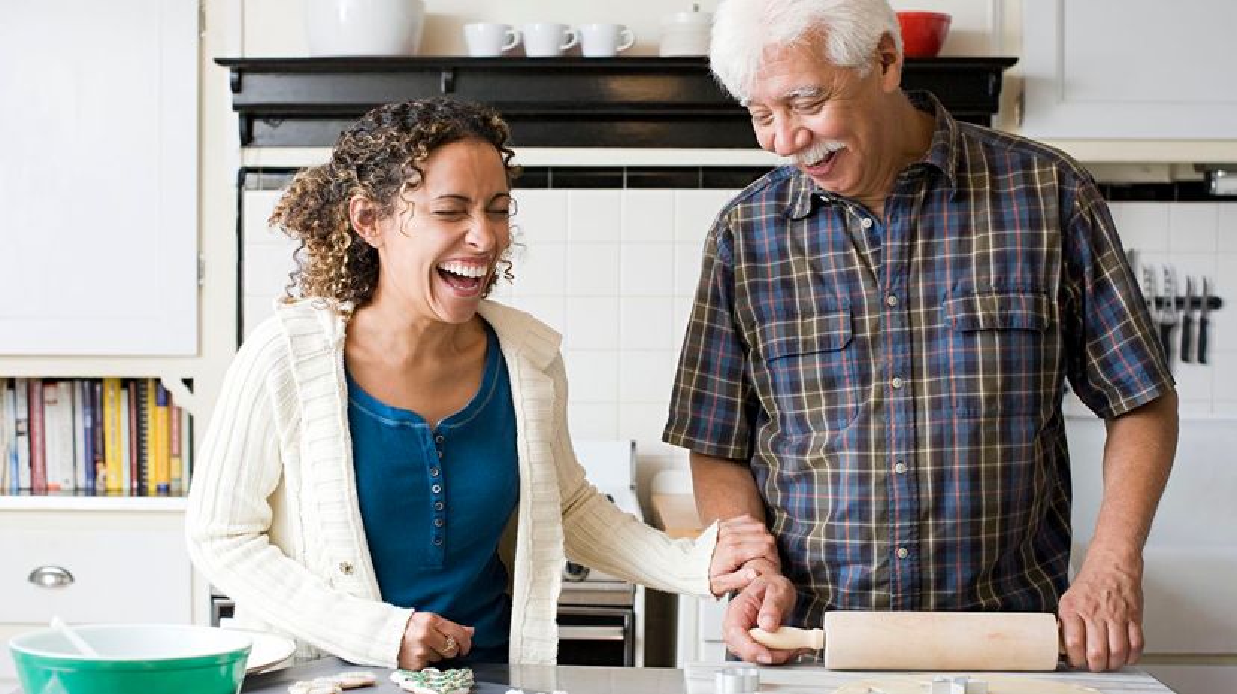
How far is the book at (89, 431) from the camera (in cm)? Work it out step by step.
Opposite edges: (90, 380), (90, 495)
Physical size across the view ≈ 28.8 cm
Apparent size = 495 - 380 = 115 px
Focal length ≈ 1460 px
Distance from the camera = focal length * physical size / apparent size = 1460 * 28.8 / 115 = 365.6 cm
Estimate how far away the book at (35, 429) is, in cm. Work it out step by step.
Opposite edges: (35, 378), (38, 493)
Physical size across the view ≈ 28.8 cm
Apparent size = sqrt((38 - 35)^2 + (493 - 378)^2) = 115 px
Distance from the camera = focal length * physical size / apparent size = 1460 * 28.8 / 115 = 365.6 cm
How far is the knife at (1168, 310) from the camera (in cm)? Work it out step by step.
Opposite edges: (1168, 267), (1168, 363)
Physical size across the view ≈ 22.8 cm
Apparent size = 363 - 267 = 96 px
Distance from the camera = focal length * physical size / apparent size = 1460 * 22.8 / 96 = 346.8 cm
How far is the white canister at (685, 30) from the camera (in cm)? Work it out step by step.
Opposite edges: (660, 30), (710, 30)
Physical size across the view ≈ 11.5 cm
Apparent size = 710 - 660 = 50 px
Distance from the camera = focal length * physical size / apparent size = 1460 * 11.5 / 50 = 335.8 cm
